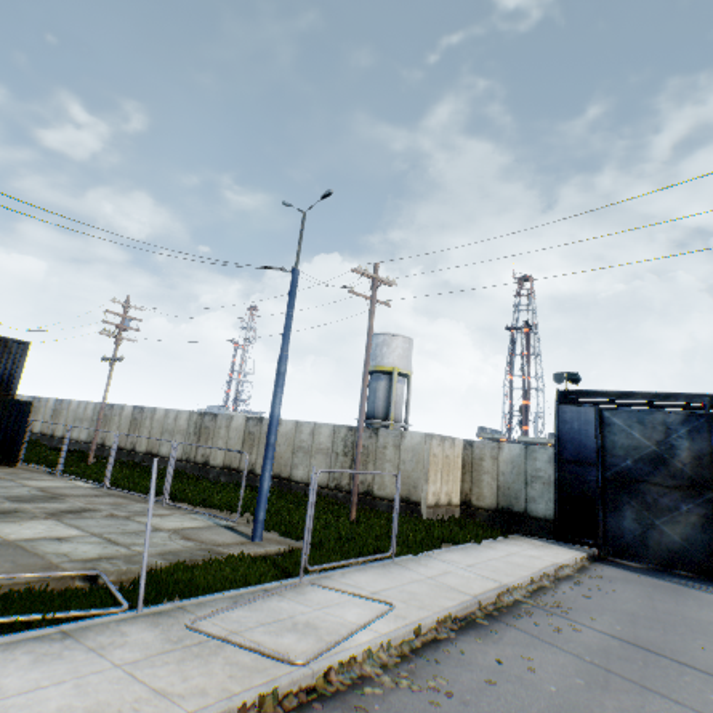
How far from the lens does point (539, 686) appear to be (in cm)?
797

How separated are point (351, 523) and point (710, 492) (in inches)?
511

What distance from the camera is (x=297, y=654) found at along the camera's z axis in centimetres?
739

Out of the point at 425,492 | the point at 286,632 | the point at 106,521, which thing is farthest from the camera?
the point at 425,492

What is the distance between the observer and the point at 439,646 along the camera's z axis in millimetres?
9016

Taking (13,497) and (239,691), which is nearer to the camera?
(239,691)

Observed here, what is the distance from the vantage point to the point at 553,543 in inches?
828

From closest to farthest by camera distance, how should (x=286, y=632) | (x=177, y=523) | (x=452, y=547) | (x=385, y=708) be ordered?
(x=385, y=708) → (x=286, y=632) → (x=177, y=523) → (x=452, y=547)

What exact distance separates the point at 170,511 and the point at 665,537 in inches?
694

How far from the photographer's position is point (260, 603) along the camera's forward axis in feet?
30.5

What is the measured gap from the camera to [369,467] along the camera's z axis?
23.7m

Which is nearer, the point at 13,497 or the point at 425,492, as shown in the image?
the point at 13,497

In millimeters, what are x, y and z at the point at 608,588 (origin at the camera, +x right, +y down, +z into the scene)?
(6849, 6282, 15140)

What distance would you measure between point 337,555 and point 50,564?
23.1 ft

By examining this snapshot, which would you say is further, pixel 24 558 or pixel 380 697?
pixel 24 558

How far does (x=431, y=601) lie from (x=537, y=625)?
2.11 meters

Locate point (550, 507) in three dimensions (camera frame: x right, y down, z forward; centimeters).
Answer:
(794, 612, 2234)

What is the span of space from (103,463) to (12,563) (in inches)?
871

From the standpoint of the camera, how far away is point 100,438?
1432 inches

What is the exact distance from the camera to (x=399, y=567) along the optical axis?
1340cm

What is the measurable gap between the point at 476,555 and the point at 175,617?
10.7 m

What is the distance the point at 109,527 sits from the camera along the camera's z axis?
13.7 meters

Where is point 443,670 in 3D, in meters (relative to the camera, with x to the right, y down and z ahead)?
(1.23, 4.50, 8.07)
